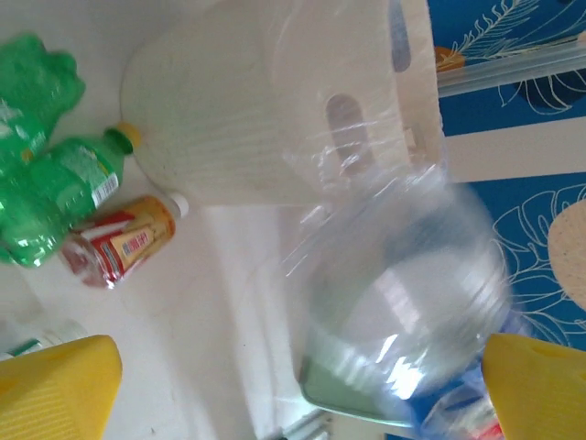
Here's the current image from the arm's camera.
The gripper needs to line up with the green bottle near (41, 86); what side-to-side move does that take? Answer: Around 19.5 cm left.
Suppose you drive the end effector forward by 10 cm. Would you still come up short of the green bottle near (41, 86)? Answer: Yep.
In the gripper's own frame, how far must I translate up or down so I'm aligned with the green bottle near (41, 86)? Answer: Shift 4.6 cm up.
